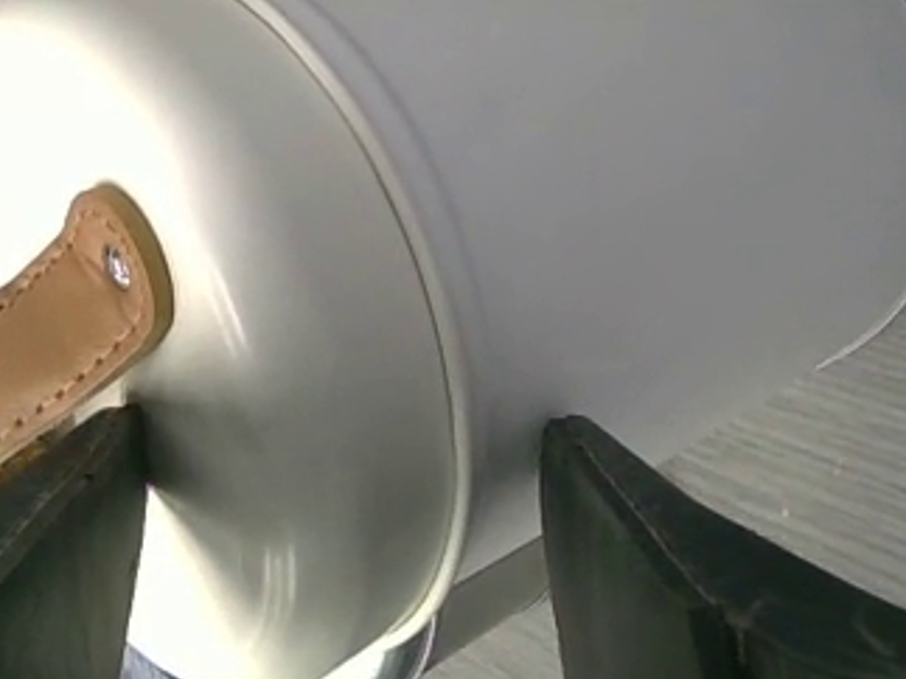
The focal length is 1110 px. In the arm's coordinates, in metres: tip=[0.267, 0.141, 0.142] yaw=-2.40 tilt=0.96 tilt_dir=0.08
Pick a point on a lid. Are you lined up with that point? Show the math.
Lid: pixel (304, 514)
Going straight down, the gripper lands at: (344, 433)
Gap right in the image ≈ 0.014 m (as if seen from straight overhead; perspective puts the point's pixel left of the landing spot)
Gap up in the image ≈ 0.001 m
Image right, in the arm's axes = (cos(yaw), sin(yaw)) = (cos(-2.40), sin(-2.40)) = (-0.737, -0.675)
Image up, in the arm's axes = (-sin(yaw), cos(yaw)) = (0.675, -0.737)
Move = gap right × image right + gap up × image up = 0.014 × (-0.737, -0.675) + 0.001 × (0.675, -0.737) = (-0.010, -0.010) m
New position = tip + move = (0.267, 0.141) + (-0.010, -0.010) = (0.257, 0.131) m
Distance to move = √((-0.010)² + (-0.010)²) = 0.014 m
Lined up (within 0.02 m)? 0.014 < 0.02, so yes
